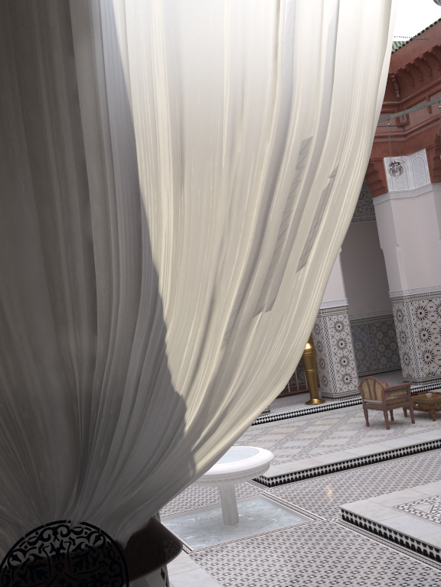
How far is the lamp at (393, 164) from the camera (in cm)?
391.4
